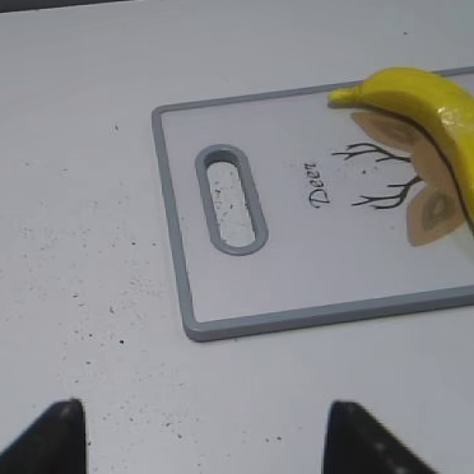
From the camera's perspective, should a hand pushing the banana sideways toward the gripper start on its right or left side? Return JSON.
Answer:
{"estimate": "right"}
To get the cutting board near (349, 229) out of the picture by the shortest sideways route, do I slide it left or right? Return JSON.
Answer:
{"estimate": "right"}
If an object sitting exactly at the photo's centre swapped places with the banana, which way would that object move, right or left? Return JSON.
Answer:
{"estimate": "right"}
